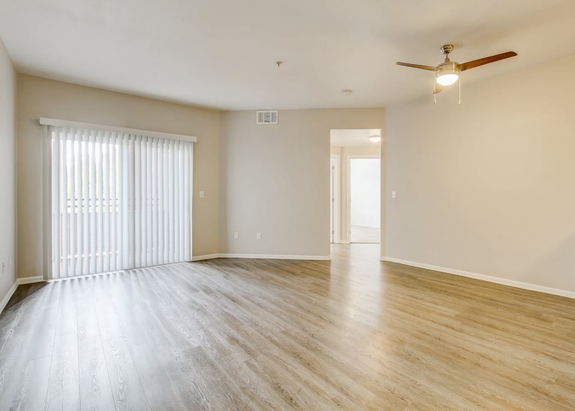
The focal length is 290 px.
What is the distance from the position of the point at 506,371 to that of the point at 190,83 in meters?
4.66

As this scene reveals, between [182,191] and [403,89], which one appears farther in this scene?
[182,191]

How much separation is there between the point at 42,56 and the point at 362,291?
15.5 ft

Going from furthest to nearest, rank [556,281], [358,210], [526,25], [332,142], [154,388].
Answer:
1. [358,210]
2. [332,142]
3. [556,281]
4. [526,25]
5. [154,388]

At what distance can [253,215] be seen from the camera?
5.59 m

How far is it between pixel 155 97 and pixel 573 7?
5187 mm

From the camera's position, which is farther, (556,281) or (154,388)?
(556,281)

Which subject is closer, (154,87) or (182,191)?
(154,87)

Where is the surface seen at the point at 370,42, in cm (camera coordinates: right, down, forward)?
(87, -170, 302)

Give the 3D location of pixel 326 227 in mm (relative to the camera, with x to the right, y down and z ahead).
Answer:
(737, 407, 5430)

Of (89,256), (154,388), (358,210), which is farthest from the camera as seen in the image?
(358,210)

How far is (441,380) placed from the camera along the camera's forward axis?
6.25 feet

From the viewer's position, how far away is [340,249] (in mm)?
6512

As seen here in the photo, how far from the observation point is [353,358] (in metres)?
2.16

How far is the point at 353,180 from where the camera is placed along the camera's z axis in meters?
11.2

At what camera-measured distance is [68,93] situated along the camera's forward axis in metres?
4.14

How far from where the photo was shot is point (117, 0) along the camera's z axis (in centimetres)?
239

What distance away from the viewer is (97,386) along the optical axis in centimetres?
184

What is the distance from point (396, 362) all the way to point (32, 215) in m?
4.76

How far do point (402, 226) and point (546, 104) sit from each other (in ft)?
8.31

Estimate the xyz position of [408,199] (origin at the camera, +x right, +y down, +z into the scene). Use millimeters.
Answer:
(2110, -110, 5043)

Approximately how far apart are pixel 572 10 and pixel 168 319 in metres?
4.58

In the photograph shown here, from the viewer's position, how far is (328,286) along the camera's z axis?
12.6ft
